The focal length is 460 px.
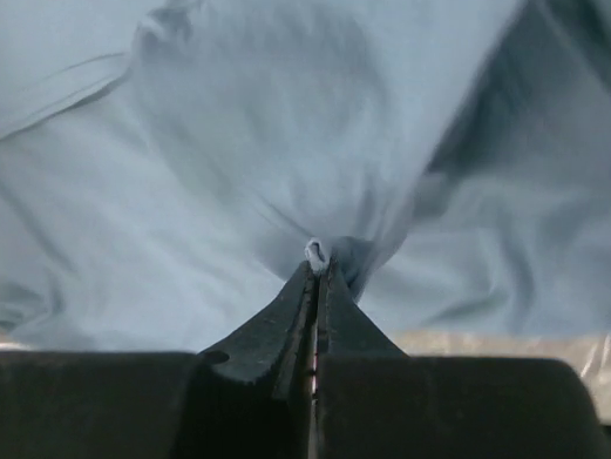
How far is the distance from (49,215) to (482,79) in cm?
36.2

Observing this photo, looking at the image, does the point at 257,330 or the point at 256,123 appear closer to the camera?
the point at 257,330

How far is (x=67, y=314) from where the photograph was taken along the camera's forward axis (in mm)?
461

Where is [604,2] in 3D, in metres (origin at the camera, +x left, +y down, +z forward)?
(-0.106, -0.080, 0.152)

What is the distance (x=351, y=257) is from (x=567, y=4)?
121 mm

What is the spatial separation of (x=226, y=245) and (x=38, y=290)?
0.273 meters

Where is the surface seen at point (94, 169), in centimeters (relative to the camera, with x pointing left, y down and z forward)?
(15.2, -4.3, 34.0)

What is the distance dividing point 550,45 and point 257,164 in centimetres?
15.8

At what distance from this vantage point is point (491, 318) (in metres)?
0.231

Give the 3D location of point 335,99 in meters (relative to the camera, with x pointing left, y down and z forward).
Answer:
(-0.015, -0.063, 0.221)

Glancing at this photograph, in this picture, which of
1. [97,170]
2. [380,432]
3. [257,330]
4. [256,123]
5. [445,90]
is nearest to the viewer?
[380,432]

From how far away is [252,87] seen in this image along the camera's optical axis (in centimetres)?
24.2

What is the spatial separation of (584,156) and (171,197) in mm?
242

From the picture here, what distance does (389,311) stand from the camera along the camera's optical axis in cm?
25.4

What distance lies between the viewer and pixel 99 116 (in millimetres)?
312

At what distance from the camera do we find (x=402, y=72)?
197mm

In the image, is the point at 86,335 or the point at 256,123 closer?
the point at 256,123

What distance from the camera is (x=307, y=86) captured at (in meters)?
0.225

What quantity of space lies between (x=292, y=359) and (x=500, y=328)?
7.37 inches

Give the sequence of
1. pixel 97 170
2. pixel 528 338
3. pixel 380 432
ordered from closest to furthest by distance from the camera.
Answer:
pixel 380 432 → pixel 528 338 → pixel 97 170

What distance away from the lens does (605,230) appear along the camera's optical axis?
0.601 ft

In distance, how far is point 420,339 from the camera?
0.261m

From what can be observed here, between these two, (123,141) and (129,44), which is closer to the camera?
(129,44)
